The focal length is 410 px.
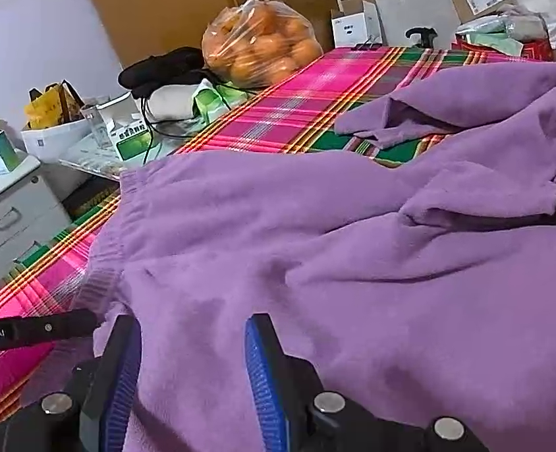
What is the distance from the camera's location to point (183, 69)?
0.97 metres

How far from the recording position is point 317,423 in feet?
0.26

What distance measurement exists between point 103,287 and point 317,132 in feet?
0.91

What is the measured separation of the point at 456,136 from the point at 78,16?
67.06 inches

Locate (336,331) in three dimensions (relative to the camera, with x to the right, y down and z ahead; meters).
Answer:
(0.034, 0.057, 0.218)

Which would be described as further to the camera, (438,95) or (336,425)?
(438,95)

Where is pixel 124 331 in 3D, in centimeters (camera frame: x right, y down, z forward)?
(-4.3, 3.0, 10.6)

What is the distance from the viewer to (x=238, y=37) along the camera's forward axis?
87.3 cm

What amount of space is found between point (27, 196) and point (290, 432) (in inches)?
49.77

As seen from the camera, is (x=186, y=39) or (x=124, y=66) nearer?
(x=186, y=39)

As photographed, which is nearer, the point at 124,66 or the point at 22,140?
the point at 22,140

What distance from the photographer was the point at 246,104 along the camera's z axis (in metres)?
0.56

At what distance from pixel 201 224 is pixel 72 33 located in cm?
159.8

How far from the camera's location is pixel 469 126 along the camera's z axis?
1.074 feet

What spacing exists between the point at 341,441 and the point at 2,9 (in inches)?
70.43

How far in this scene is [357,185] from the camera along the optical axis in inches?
11.41

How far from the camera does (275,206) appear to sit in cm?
30.0

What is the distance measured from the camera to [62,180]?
1380mm

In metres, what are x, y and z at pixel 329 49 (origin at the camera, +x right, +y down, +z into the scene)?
(0.219, -0.669, 1.450)

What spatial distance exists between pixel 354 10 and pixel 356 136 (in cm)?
120.9

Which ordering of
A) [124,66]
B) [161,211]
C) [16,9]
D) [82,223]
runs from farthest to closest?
[124,66] → [16,9] → [82,223] → [161,211]

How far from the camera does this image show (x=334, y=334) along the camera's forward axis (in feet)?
0.71

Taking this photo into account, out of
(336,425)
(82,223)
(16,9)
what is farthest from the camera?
(16,9)
